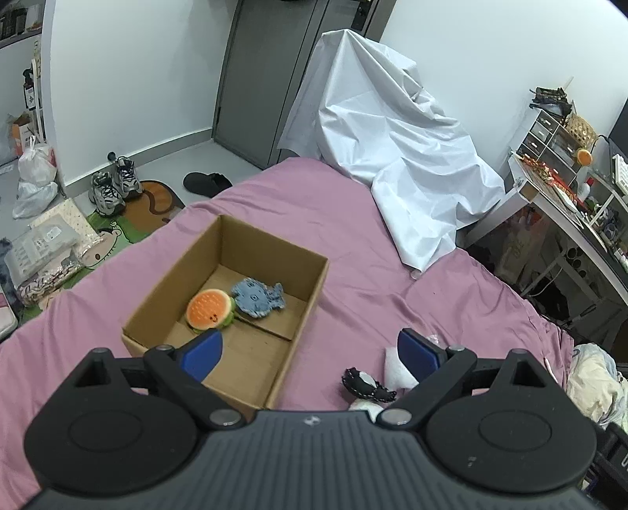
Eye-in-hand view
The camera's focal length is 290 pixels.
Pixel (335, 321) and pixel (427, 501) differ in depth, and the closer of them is pixel (427, 501).
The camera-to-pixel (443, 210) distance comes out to 678 mm.
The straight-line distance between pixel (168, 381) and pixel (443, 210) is 732 mm.
